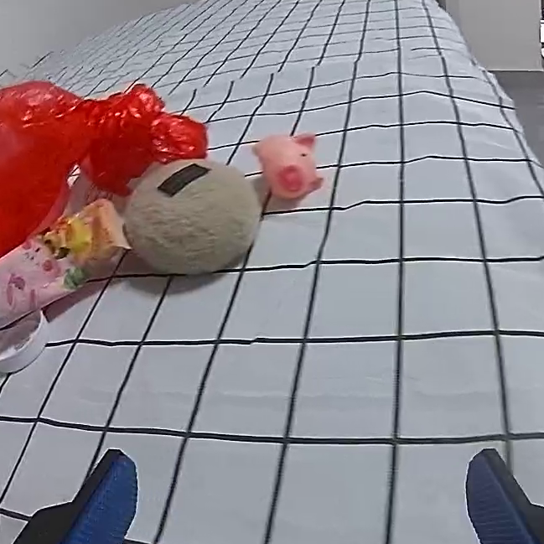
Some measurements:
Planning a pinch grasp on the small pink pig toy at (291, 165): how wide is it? 0.031m
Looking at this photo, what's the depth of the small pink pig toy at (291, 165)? 0.263m
